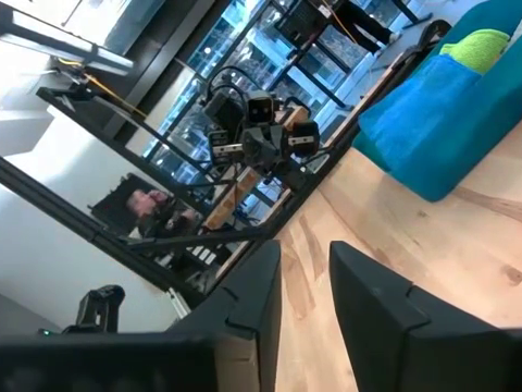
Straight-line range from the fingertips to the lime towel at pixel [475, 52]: 394 mm.
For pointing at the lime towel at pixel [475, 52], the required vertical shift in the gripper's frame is up.
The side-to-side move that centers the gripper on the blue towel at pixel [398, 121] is 138 mm right.
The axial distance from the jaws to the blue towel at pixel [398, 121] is 357 mm.
